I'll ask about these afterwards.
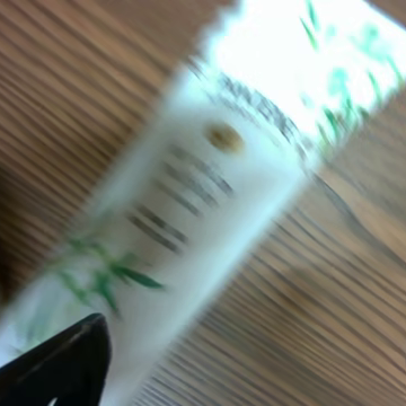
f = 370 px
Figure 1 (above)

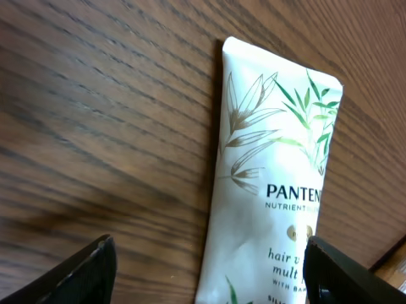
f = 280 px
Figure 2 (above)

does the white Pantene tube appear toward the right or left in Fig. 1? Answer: right
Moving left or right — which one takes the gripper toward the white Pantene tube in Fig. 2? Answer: right
